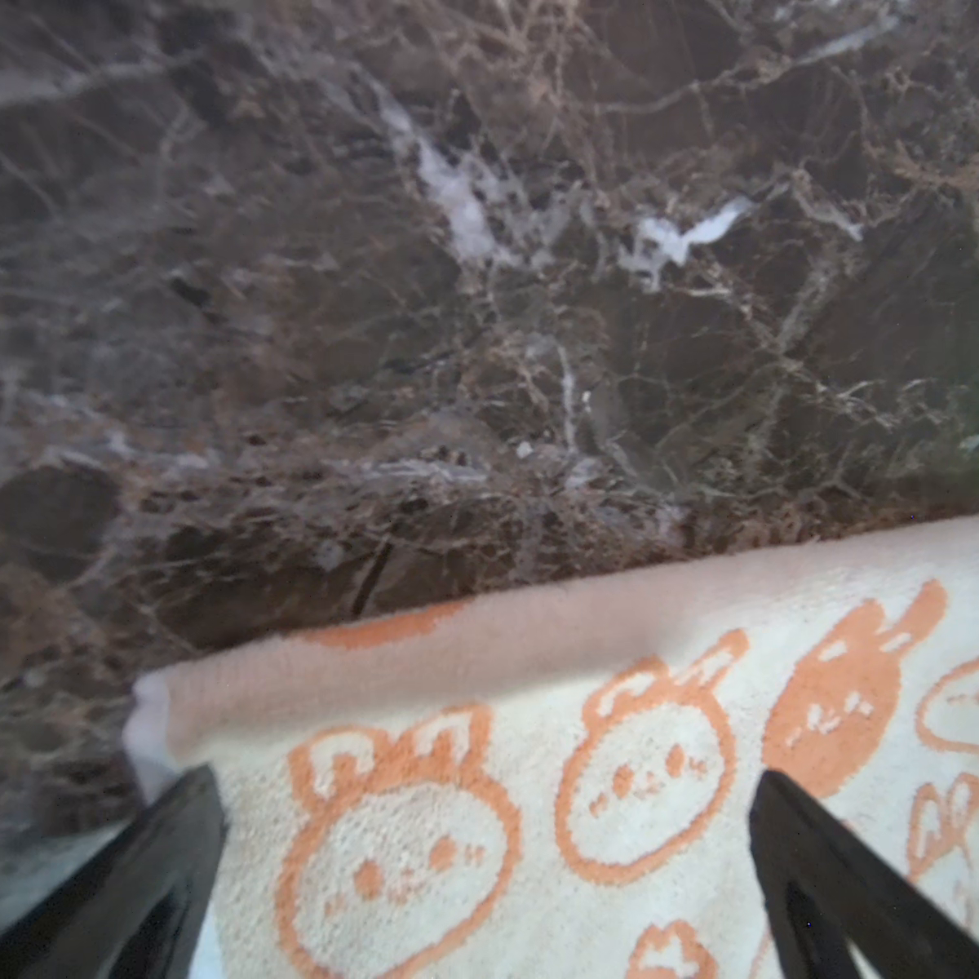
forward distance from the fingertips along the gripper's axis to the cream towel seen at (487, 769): 1.6 centimetres
